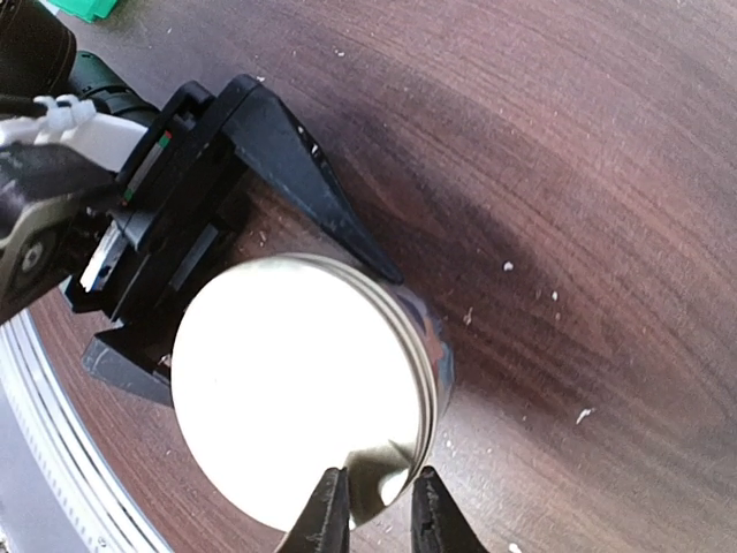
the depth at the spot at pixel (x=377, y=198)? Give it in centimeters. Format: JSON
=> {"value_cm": 16.4}
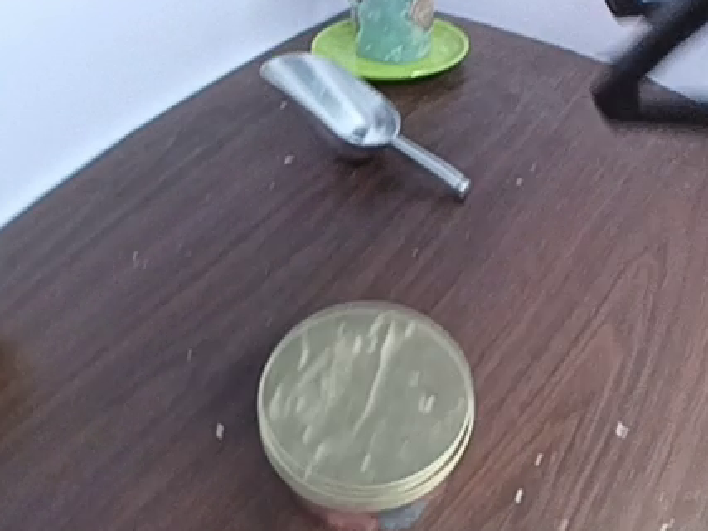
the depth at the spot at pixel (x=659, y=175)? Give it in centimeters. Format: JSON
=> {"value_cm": 39.5}
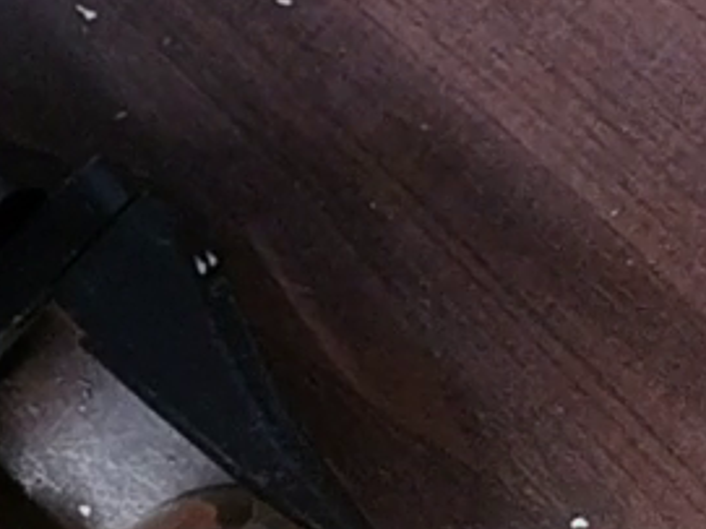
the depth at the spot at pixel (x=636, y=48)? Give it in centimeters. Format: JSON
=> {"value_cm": 18.1}
